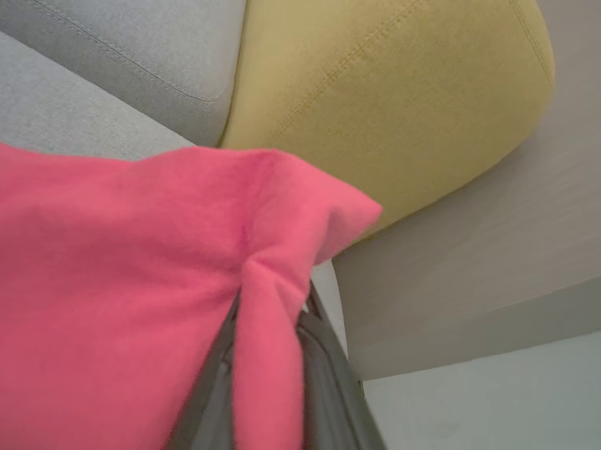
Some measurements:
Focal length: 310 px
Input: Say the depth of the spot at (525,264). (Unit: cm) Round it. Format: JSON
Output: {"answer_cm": 42}
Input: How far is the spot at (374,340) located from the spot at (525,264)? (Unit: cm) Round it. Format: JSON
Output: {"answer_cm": 24}
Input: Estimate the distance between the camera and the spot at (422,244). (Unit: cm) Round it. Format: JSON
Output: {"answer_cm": 52}
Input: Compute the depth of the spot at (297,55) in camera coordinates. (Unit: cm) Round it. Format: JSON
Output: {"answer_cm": 40}
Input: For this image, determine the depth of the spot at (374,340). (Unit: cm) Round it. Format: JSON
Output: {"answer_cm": 52}
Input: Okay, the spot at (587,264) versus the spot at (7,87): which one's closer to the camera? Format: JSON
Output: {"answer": "spot at (7,87)"}
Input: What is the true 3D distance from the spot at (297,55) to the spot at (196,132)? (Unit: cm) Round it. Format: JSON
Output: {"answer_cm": 17}
